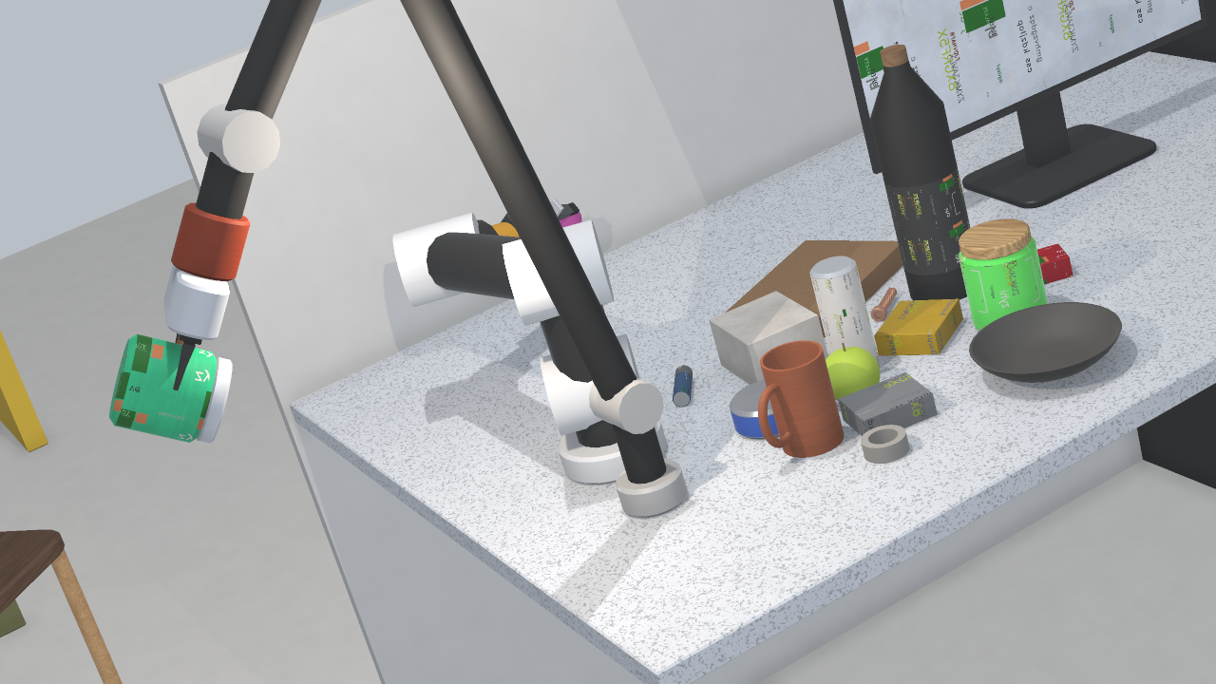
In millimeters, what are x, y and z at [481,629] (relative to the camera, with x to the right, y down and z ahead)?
(-182, 413, 2994)

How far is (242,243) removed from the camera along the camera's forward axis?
6.206 ft

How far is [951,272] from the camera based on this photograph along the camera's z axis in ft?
8.152

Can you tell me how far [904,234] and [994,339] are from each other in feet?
0.690

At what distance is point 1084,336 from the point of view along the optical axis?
2.309 m

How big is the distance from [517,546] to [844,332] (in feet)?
1.468

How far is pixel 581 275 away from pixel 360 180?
2.315 ft

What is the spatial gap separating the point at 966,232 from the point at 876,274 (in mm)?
209

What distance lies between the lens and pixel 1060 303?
2341 millimetres

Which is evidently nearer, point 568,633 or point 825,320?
point 825,320

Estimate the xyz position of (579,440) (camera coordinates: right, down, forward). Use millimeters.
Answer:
(-33, 110, 2342)

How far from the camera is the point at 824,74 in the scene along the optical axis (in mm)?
3055

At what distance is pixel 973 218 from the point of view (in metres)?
2.710

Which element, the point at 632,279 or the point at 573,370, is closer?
the point at 573,370

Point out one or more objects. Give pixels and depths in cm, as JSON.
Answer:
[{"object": "jar", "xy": [157, 396], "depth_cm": 187.9}, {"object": "box", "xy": [888, 405], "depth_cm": 224.4}]

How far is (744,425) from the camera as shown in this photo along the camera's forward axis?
90.98 inches

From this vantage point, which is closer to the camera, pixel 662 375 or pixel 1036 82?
pixel 662 375

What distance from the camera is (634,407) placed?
7.119 feet
